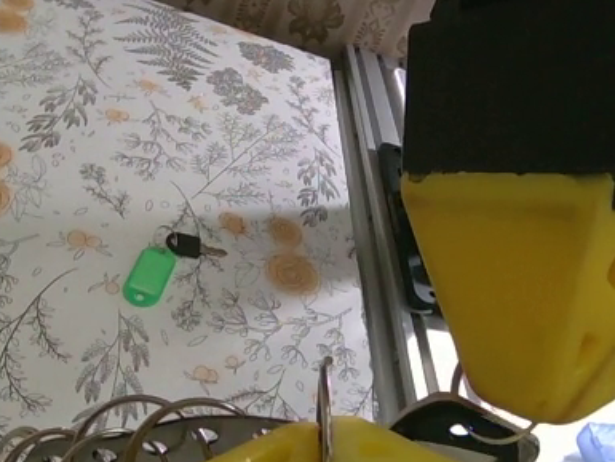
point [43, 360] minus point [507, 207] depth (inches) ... 9.0
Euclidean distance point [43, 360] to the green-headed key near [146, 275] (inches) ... 3.1
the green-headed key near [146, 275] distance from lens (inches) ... 14.7
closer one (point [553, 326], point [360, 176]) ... point [553, 326]
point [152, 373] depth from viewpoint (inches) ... 13.0
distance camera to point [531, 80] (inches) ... 3.5
